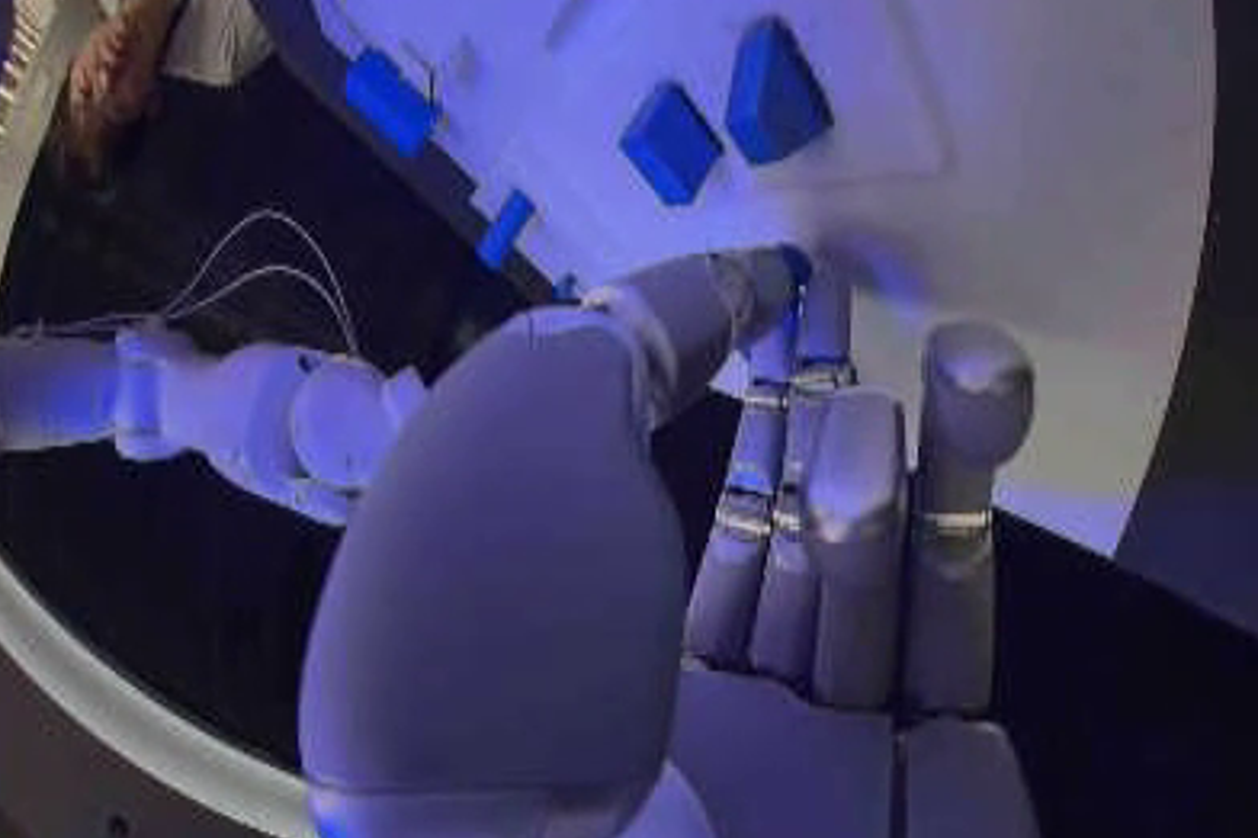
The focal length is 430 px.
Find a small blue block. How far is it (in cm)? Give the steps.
Location: (781, 107)
Edges: (740, 45), (797, 150)
Apparent size = sqrt((797 - 740)^2 + (150 - 45)^2) = 119 px
Actual size ≈ 2.0 cm
Depth = focal length * actual size / apparent size = 430 * 2.0 / 119 = 7.2 cm
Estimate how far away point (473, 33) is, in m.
0.130
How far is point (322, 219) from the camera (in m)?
0.502
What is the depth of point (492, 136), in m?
0.202
